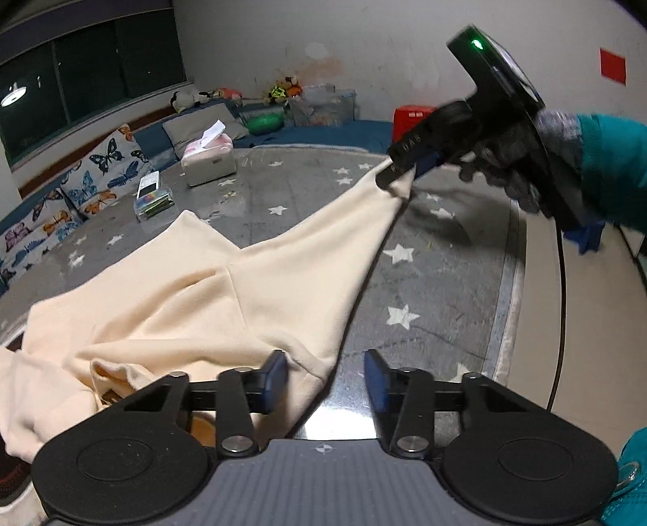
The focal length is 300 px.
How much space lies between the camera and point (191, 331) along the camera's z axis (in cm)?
19.4

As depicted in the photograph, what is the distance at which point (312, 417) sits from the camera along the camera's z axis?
148mm

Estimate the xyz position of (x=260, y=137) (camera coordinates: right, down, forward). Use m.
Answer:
(-0.459, -1.033, 1.896)

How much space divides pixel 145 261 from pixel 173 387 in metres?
0.242

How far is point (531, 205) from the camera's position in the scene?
19.7 centimetres

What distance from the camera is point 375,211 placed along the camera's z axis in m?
0.275

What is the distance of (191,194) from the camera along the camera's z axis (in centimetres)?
42.5

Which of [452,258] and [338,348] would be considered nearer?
[338,348]

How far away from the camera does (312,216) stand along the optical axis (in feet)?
0.894

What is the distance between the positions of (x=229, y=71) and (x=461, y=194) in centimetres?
282.5

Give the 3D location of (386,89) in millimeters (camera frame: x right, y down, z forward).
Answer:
(416, -1337, 1719)

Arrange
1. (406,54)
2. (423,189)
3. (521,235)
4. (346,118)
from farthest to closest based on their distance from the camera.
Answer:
(346,118) → (406,54) → (423,189) → (521,235)

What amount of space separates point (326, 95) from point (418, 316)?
2.023m

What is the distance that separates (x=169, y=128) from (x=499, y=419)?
2.409 metres

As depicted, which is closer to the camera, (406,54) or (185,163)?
(185,163)

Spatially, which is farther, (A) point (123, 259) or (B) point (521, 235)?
(A) point (123, 259)

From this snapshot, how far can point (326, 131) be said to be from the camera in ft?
5.767

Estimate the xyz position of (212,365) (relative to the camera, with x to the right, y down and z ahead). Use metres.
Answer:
(-0.065, 0.046, 0.160)

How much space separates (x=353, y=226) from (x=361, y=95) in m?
2.056

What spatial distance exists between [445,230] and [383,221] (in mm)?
60

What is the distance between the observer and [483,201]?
304 mm

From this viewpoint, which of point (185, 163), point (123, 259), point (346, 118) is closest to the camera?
point (123, 259)

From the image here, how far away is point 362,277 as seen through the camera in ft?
0.719
